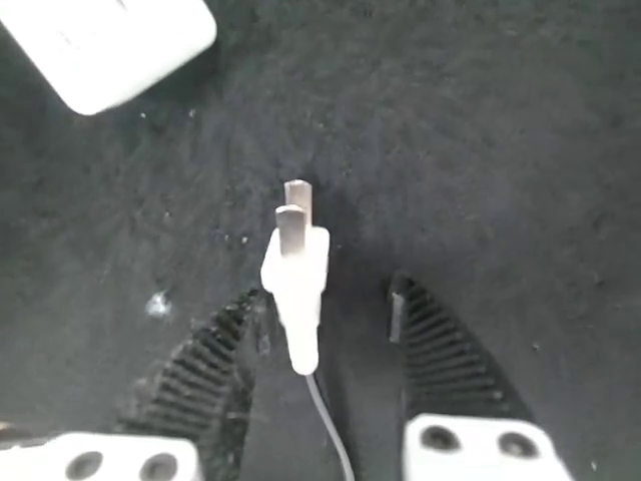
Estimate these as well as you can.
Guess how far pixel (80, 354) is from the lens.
Its depth is about 14.1 cm.
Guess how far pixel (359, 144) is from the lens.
Its depth is about 10.7 cm.
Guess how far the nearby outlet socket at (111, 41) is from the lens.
Its depth is about 7.7 cm.
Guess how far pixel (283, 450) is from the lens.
Its depth is about 15.8 cm.
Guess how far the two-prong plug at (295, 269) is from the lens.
Its depth is about 10.4 cm.
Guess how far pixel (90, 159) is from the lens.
Its depth is about 11.2 cm.
